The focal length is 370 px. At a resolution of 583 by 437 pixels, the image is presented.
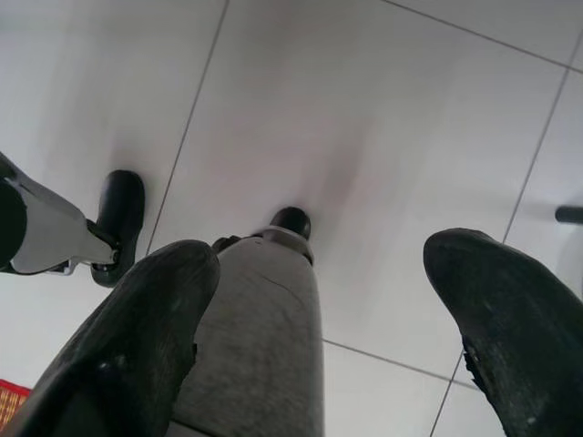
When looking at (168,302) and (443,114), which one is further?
(443,114)

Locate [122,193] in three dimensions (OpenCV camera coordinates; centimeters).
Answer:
(-26.4, -3.3, 57.5)

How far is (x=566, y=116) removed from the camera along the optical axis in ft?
1.900

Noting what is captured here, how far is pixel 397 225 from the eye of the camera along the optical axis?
0.581 m

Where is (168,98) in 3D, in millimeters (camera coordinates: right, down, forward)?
(-193, -181, 575)

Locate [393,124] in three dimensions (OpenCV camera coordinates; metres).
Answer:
(0.159, -0.140, 0.572)

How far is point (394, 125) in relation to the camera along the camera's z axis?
1.876ft

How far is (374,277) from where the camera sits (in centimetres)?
58.5

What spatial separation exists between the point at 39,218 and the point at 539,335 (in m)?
0.385

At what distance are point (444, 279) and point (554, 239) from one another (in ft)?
2.037

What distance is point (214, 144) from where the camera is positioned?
0.580 metres

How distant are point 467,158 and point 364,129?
0.552 ft

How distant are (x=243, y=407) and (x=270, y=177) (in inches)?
19.61

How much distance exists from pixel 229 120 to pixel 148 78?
0.140 meters

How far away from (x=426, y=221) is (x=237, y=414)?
1.773ft

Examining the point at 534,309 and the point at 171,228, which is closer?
the point at 534,309

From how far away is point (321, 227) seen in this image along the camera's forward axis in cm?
58.1

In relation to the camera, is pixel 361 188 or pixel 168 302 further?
pixel 361 188

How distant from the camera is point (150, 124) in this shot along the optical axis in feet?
1.895

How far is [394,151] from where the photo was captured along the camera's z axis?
1.885 feet

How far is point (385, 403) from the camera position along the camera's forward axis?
61.2 cm
